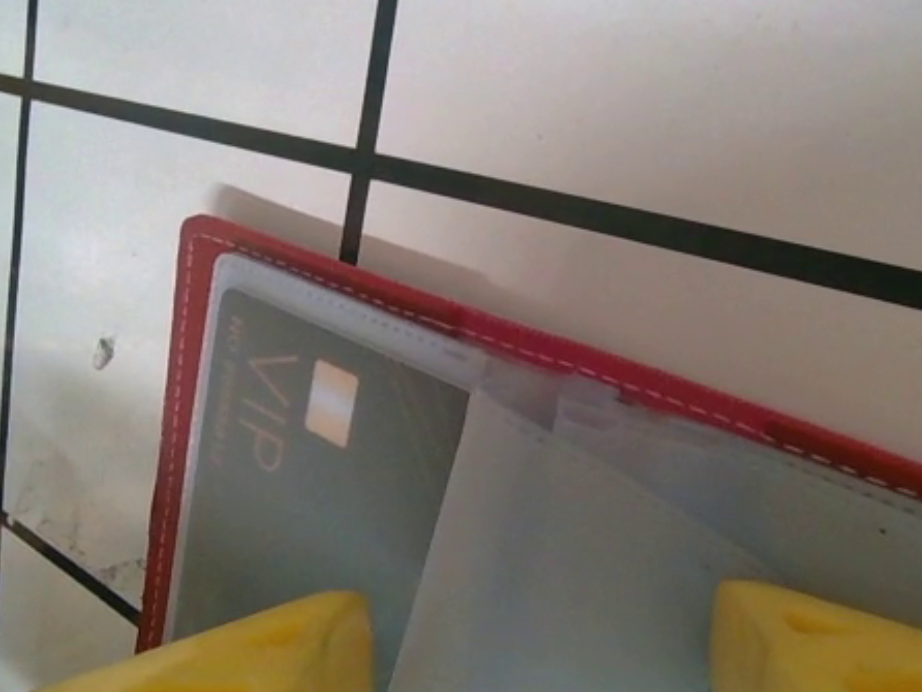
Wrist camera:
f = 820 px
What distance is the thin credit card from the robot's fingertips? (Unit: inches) It's 1.7 inches.
